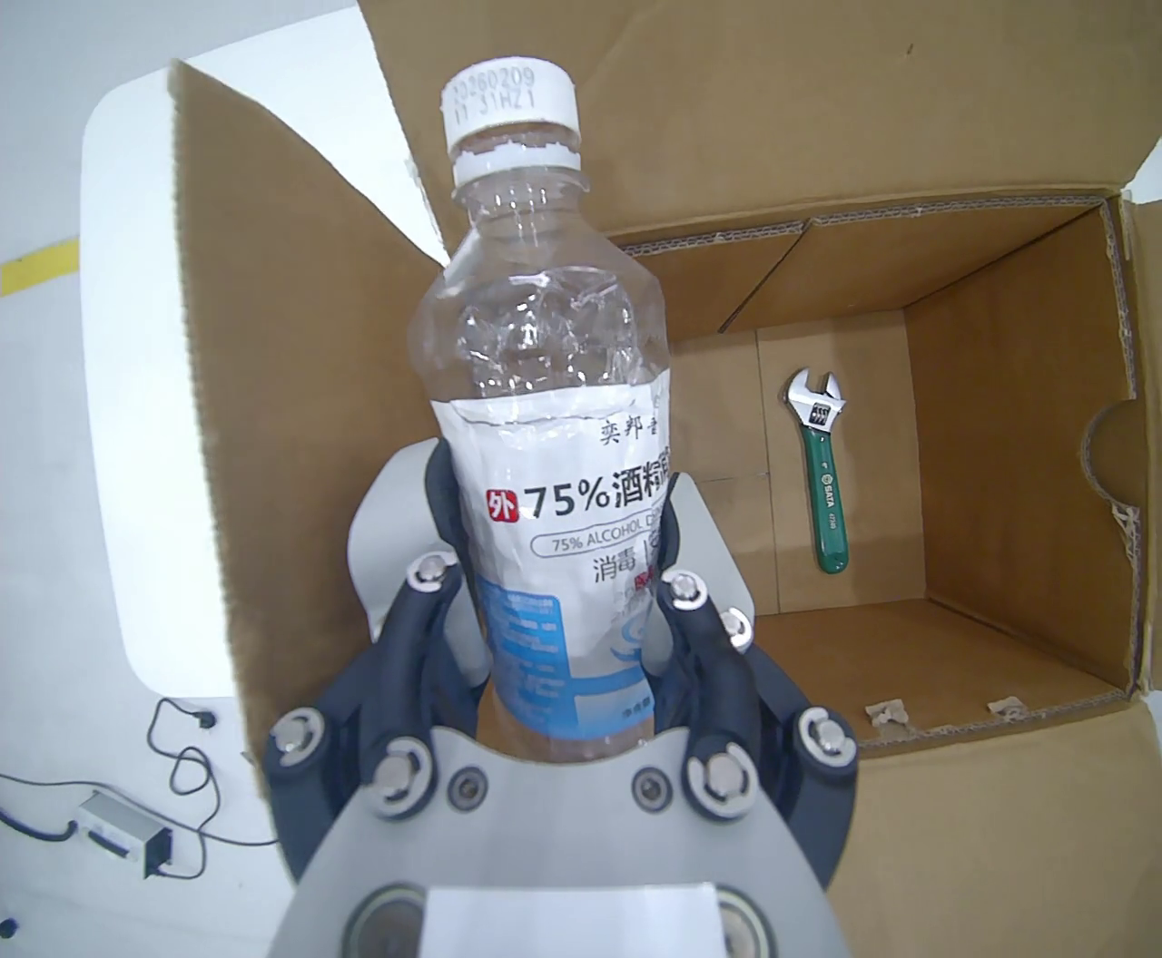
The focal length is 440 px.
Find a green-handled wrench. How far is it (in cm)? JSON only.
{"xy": [822, 475], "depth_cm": 31.7}
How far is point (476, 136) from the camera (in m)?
0.09
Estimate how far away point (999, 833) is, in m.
0.14
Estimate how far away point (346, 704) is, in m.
0.07
